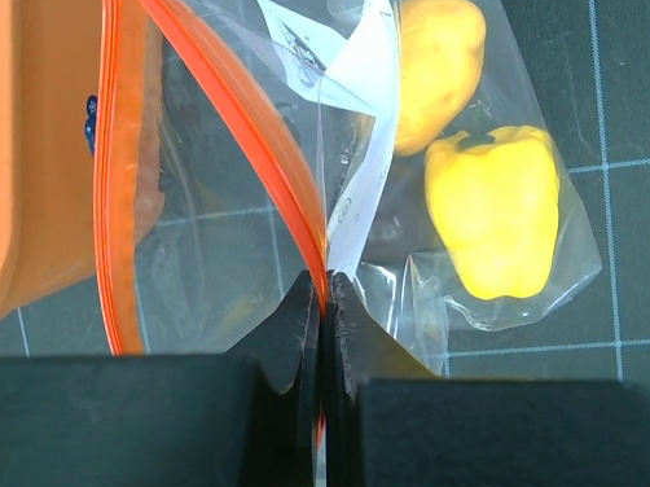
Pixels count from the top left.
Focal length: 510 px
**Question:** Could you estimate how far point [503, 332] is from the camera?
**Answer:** 0.32 meters

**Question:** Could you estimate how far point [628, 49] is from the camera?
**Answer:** 0.28 meters

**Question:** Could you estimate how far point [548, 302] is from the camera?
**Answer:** 0.31 meters

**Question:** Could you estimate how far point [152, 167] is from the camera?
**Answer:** 0.34 meters

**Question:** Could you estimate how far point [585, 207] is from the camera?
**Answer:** 0.29 meters

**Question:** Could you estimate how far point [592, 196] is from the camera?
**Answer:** 0.29 meters

